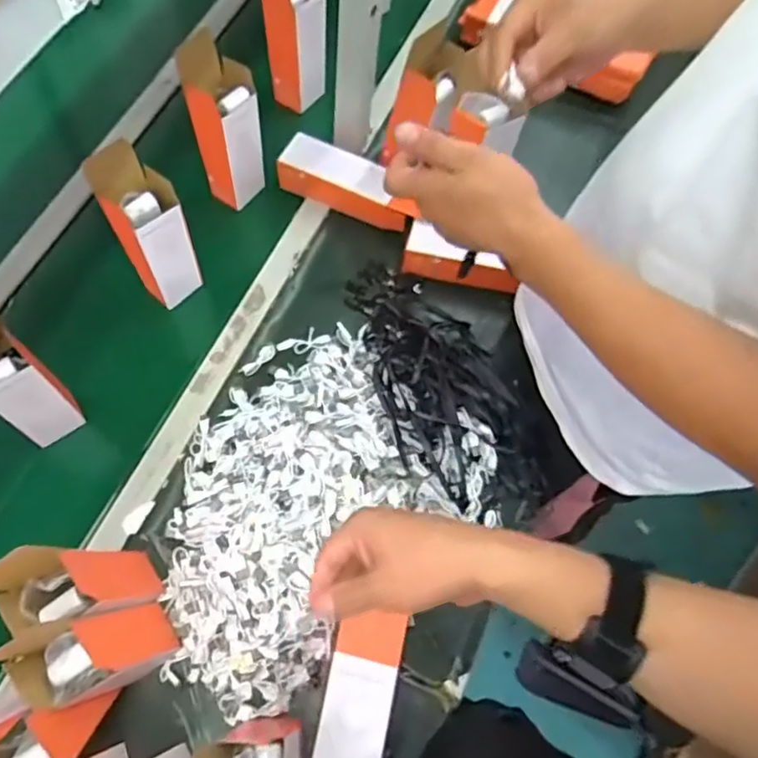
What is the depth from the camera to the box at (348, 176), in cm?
89.6
